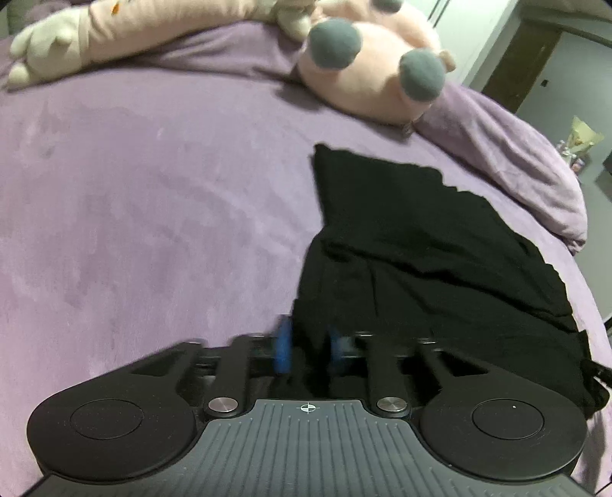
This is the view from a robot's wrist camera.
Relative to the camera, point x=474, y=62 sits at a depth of 146.1 centimeters.
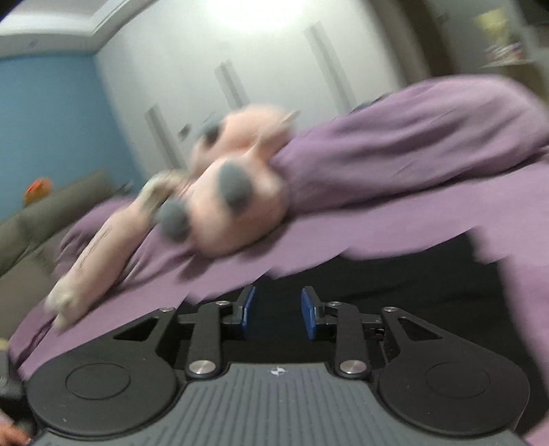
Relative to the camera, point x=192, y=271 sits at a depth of 58.1 centimeters.
